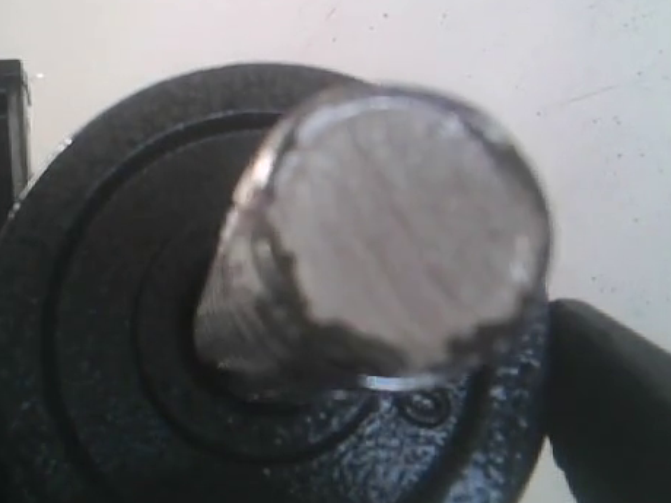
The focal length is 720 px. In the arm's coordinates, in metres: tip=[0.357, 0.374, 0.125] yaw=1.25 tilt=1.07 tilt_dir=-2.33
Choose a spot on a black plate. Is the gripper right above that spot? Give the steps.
Black plate: pixel (149, 470)
Spot straight below the gripper: (644, 346)
Gap right in the picture ≈ 0.015 m (measured in the arm's xy plane; from this camera angle, the point appears left of the landing spot)
Gap up in the picture ≈ -0.003 m
Picture right, in the arm's axes = (cos(yaw), sin(yaw)) = (cos(1.25), sin(1.25)) = (0.315, 0.949)
Picture up, in the arm's axes = (-sin(yaw), cos(yaw)) = (-0.949, 0.315)
Move = gap right * picture right + gap up * picture up = 0.015 * (0.315, 0.949) + (-0.003) * (-0.949, 0.315) = (0.008, 0.013) m
Target = tip + move = (0.357, 0.374) + (0.008, 0.013) = (0.365, 0.387) m
Length of the move = sqrt(0.008^2 + 0.013^2) = 0.015 m
Lined up (within 0.02 m)? 0.015 < 0.02, so yes
